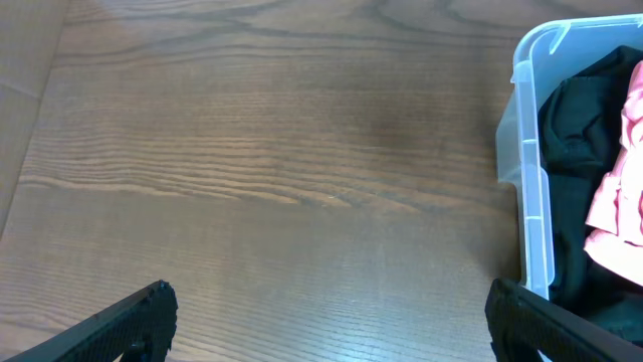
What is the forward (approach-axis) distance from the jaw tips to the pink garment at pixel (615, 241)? 11.5 centimeters
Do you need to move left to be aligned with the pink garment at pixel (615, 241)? no
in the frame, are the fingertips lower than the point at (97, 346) no
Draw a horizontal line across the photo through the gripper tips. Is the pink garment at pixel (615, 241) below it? no
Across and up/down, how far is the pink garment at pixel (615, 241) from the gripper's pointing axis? 20.5 centimeters right; 6.6 centimeters down
